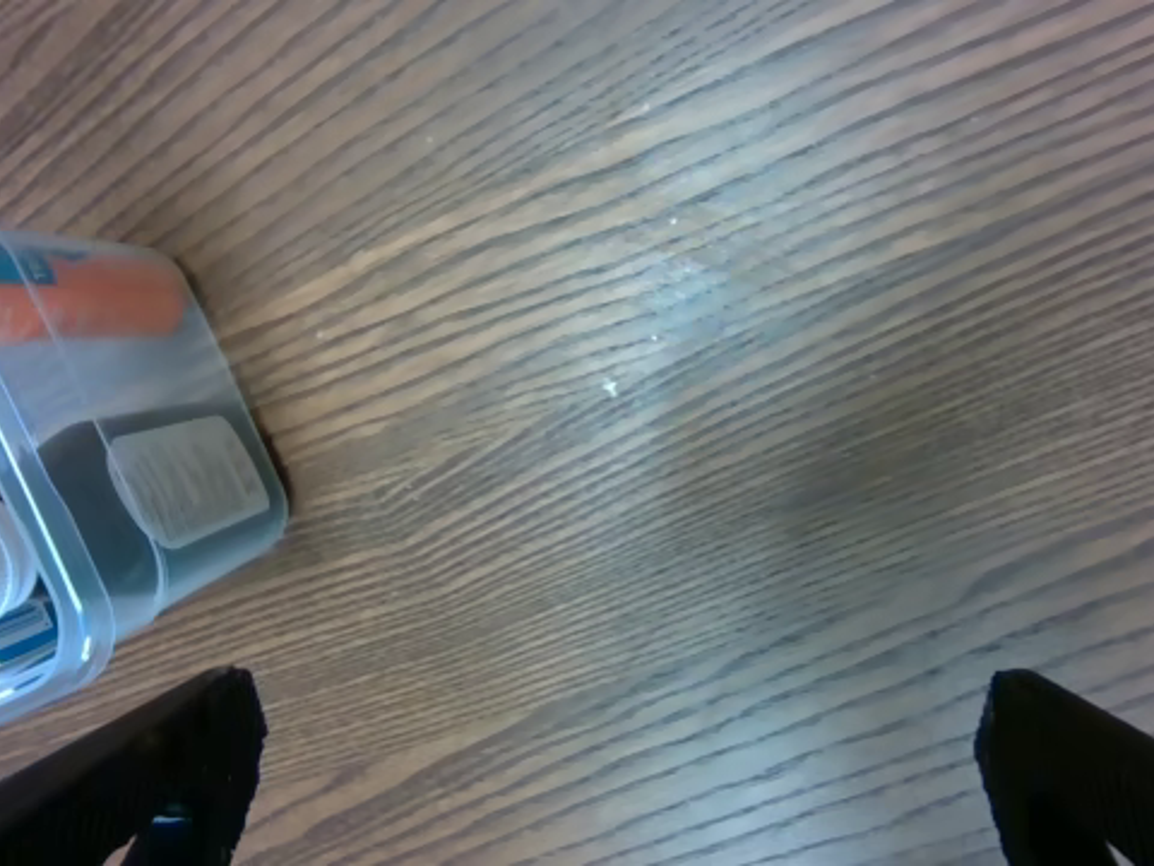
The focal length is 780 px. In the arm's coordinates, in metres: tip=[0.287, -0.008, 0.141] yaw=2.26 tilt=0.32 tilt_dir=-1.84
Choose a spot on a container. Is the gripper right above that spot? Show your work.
Container: at (73, 395)
Where the gripper would land: (702, 462)
Gap right in the picture ≈ -0.159 m
Gap up in the picture ≈ 0.024 m
Picture right, in the arm's axes = (cos(yaw), sin(yaw)) = (cos(2.26), sin(2.26)) = (-0.636, 0.772)
Picture up, in the arm's axes = (-sin(yaw), cos(yaw)) = (-0.772, -0.636)
Move = gap right · picture right + gap up · picture up = -0.159 · (-0.636, 0.772) + 0.024 · (-0.772, -0.636) = (0.083, -0.138) m
Goal = tip + move = (0.287, -0.008) + (0.083, -0.138) = (0.370, -0.146) m
Distance to move = √(0.083² + (-0.138)²) = 0.161 m
Lined up (within 0.02 m)? 0.161 ≥ 0.02, so no
